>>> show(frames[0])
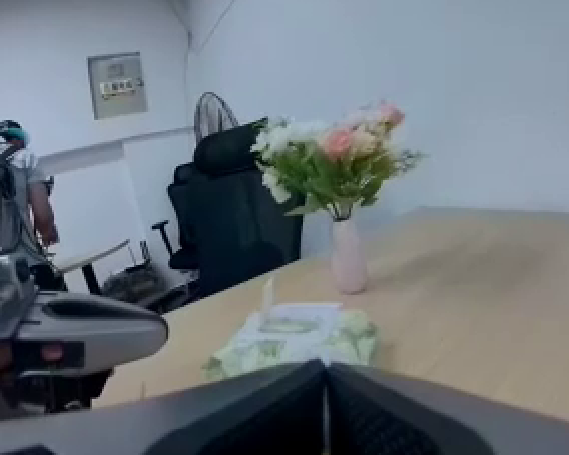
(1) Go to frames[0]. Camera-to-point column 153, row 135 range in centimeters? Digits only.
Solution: 257.4
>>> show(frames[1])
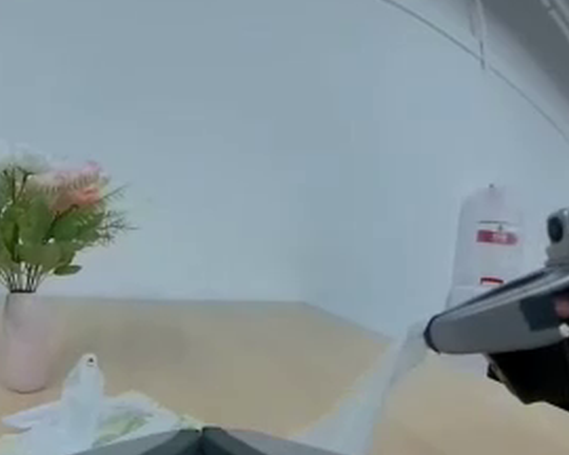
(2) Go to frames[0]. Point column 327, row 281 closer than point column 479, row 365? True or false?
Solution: False.
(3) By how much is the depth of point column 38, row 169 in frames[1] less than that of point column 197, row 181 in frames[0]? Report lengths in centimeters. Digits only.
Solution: 92.3
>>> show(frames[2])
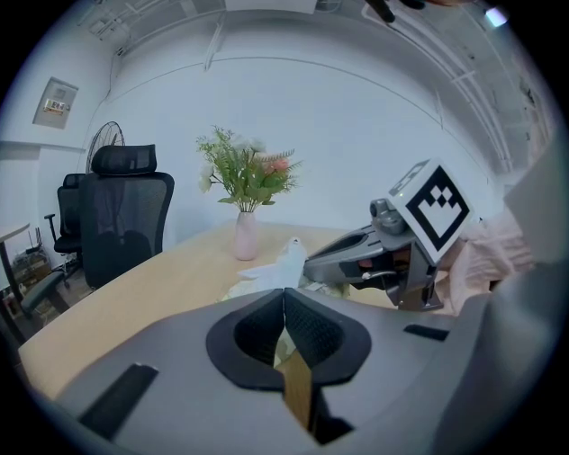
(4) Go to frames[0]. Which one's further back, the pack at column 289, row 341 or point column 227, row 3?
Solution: point column 227, row 3
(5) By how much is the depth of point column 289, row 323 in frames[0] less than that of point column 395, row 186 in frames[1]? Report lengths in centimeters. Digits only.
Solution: 103.1
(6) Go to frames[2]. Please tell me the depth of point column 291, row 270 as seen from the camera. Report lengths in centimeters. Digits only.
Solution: 15.1
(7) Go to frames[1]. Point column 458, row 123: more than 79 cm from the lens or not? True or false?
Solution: True.
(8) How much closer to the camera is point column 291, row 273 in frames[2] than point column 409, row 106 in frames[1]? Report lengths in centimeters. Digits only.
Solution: 125.9
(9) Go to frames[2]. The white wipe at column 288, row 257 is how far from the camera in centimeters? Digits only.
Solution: 15.6
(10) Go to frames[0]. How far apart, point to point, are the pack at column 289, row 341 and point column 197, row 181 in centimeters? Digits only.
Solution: 99.3
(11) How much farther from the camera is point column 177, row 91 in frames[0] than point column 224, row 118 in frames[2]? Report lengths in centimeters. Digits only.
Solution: 187.4
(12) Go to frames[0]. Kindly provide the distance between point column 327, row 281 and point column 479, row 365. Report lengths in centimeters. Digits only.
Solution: 33.7
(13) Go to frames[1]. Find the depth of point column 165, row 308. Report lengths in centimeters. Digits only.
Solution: 77.1
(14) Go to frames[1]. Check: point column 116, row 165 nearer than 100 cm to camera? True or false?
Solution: True.
